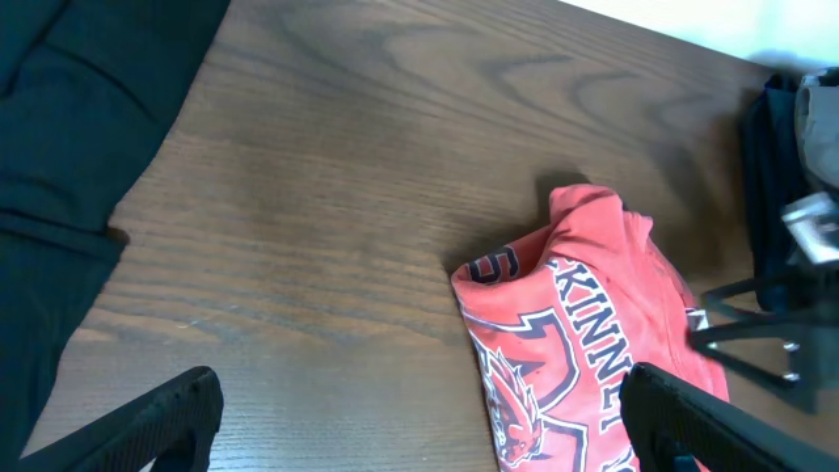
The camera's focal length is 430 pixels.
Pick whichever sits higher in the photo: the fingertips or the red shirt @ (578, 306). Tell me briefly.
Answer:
In the photo, the red shirt @ (578, 306) appears higher than the fingertips.
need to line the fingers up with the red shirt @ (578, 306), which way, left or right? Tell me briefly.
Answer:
Right, that's it.
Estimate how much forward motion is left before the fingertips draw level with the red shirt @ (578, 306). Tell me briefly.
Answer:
It's 167 mm.
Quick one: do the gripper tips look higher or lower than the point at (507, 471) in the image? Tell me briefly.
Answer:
In the image, the gripper tips appear higher than the point at (507, 471).
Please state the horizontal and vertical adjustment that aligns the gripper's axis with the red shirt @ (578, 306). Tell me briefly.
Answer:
Move 105 mm to the right and 96 mm down.
